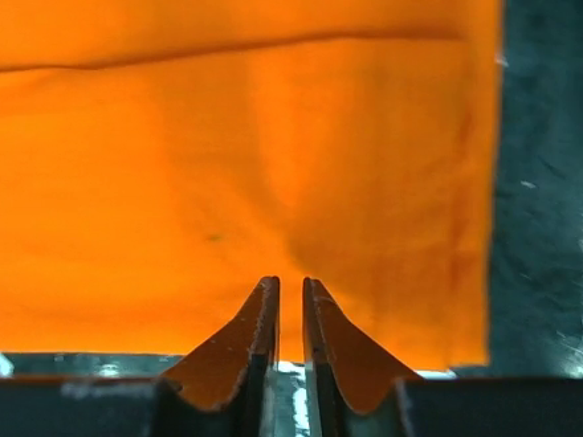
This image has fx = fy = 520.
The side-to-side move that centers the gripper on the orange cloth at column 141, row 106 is 4.3 cm left.
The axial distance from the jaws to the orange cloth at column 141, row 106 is 4.3 cm.
